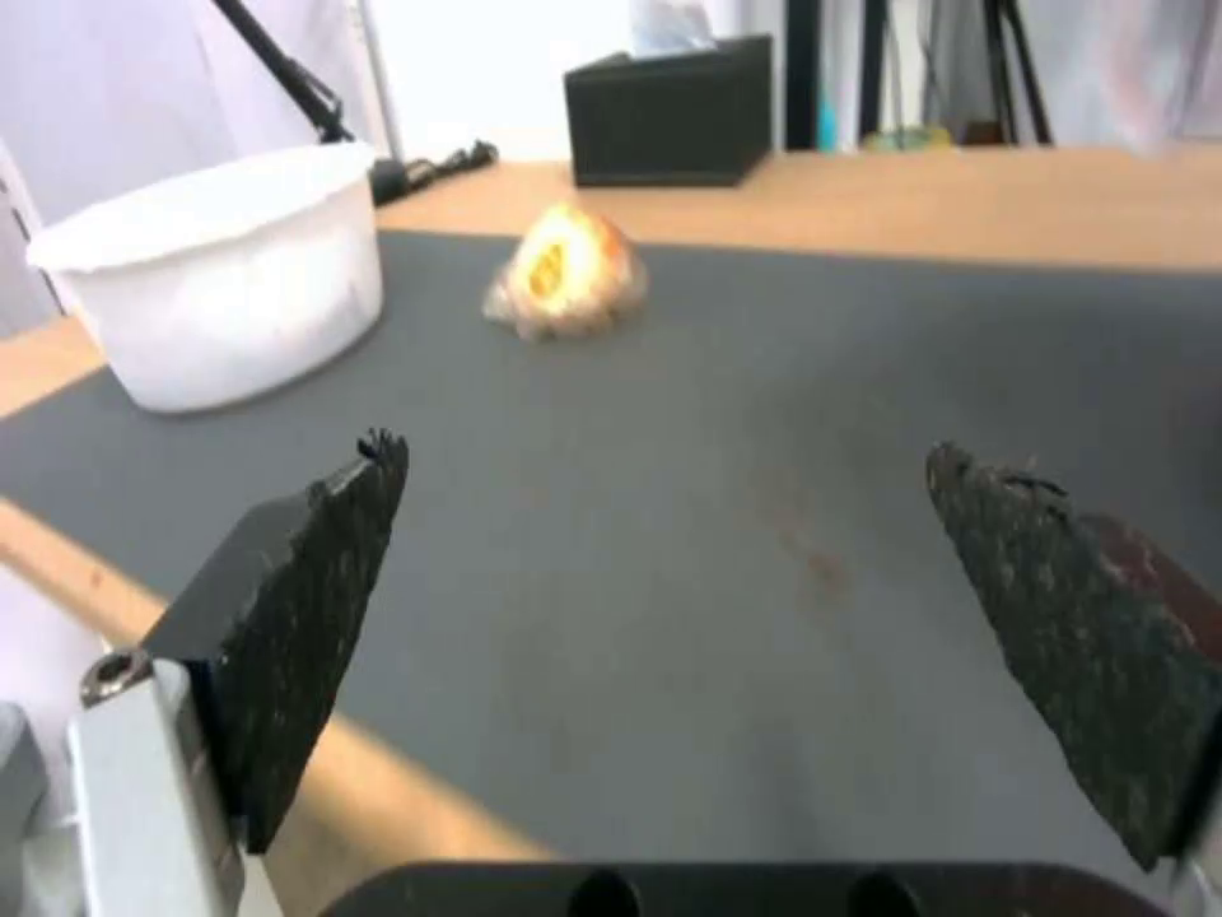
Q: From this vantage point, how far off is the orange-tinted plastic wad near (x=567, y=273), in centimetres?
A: About 41.1 centimetres.
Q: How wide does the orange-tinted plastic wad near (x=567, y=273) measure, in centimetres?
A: My estimate is 7.7 centimetres.
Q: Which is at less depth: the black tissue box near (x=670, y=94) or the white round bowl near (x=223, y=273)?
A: The white round bowl is closer.
